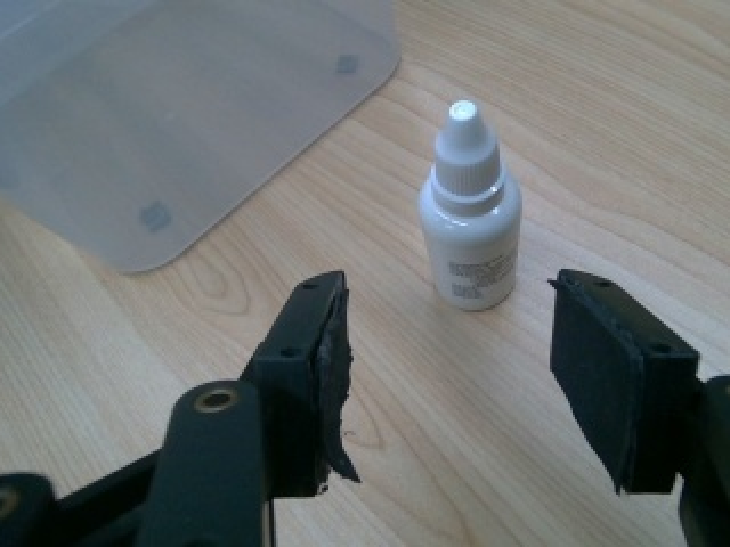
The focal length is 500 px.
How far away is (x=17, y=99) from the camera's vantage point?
141 millimetres

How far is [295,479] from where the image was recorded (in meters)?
0.074

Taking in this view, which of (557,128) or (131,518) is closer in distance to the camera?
(131,518)

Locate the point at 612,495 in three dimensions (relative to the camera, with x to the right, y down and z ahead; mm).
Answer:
(74, 66, 141)

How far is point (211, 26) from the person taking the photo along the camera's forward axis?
0.165 m

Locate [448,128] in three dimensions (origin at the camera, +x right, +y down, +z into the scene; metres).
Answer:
(0.020, -0.034, 0.115)

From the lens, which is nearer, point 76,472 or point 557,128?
point 76,472

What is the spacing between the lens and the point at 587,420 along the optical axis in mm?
85

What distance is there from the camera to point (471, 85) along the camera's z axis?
0.229 m

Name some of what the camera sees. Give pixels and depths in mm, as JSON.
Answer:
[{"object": "bottle", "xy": [471, 215], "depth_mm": 133}]

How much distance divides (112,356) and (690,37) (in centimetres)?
28.6

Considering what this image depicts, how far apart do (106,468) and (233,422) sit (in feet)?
0.484

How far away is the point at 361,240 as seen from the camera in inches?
7.97

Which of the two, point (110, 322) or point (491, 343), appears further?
point (110, 322)

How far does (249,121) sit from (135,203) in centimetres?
5.3

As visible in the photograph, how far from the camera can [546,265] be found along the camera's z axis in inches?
7.05

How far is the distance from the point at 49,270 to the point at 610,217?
23.9cm

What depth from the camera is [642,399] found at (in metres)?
0.068
